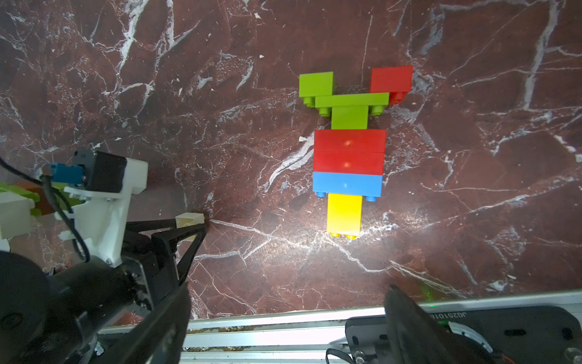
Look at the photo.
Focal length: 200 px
Relative distance to fingertips: is the cream brick at x=188, y=220 or the lego carrot at x=348, y=157 closer? -> the lego carrot
How far must the jaws travel forward to reach the level of the yellow brick at x=344, y=215? -> ~10.4 cm
Side of the yellow brick at x=344, y=215 with respect to the end effector: left or right? -> right
